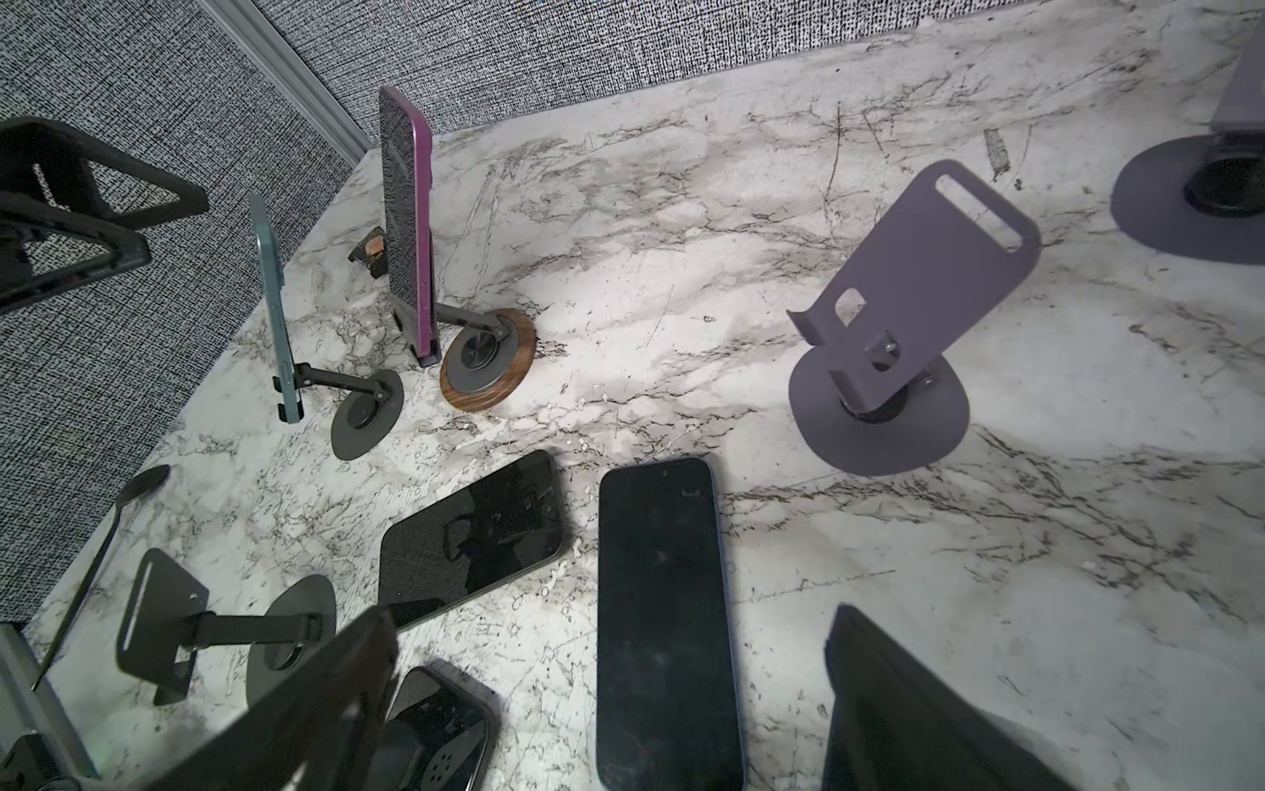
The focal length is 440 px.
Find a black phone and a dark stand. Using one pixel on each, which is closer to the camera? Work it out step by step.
Black phone: at (669, 732), depth ≈ 20.7 cm
Dark stand: at (898, 435), depth ≈ 23.5 cm
Compare the depths: 20.7 < 23.5
Closer to the camera: black phone
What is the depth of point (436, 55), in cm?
57.9
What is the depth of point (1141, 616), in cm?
17.2
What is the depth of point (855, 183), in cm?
32.9
